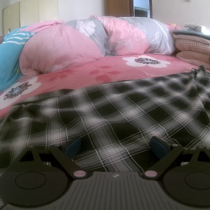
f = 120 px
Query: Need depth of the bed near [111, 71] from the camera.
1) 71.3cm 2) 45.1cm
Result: 2
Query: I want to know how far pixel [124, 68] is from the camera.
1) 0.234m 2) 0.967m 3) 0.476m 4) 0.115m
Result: 3
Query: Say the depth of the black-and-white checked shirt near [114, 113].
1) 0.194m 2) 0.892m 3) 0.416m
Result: 1
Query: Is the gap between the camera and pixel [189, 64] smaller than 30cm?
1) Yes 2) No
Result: 2
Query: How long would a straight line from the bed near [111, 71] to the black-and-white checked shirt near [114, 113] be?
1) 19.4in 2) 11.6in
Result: 2
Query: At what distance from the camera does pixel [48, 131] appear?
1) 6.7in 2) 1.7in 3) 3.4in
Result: 1
